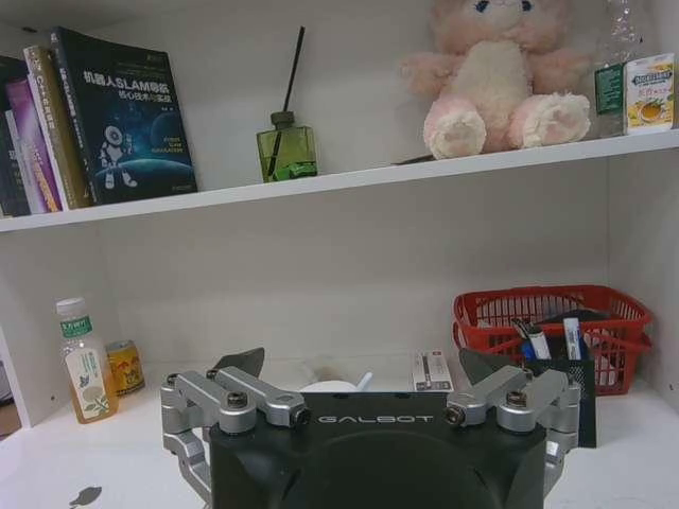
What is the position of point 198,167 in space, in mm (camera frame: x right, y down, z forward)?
(-269, -175, 782)

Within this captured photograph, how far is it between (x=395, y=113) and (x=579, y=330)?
43.2cm

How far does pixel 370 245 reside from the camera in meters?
0.76

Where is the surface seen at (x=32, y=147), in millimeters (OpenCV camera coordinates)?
(-487, -177, 650)

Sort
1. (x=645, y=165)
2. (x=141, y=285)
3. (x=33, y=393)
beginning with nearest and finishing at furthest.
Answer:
(x=645, y=165), (x=33, y=393), (x=141, y=285)

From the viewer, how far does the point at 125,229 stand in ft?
2.78

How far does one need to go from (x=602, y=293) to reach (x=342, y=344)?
1.487ft

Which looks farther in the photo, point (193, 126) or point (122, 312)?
point (122, 312)

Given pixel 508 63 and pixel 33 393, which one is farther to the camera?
pixel 33 393

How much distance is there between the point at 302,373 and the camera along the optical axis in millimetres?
766

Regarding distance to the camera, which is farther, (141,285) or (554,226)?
(141,285)

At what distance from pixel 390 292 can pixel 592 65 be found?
1.484ft

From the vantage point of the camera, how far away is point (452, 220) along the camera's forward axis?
718 mm

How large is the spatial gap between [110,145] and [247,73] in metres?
0.26

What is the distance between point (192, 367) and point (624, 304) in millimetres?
797

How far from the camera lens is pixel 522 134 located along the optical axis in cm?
50.2

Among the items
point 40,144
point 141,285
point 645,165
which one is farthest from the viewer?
point 141,285

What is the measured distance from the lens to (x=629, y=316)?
598mm

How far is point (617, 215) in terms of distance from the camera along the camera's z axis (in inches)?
25.02

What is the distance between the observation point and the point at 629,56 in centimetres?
48.1

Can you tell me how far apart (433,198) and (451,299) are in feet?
0.60

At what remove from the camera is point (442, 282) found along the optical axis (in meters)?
0.74

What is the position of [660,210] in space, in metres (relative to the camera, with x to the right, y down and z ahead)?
(0.398, -0.062, 0.517)
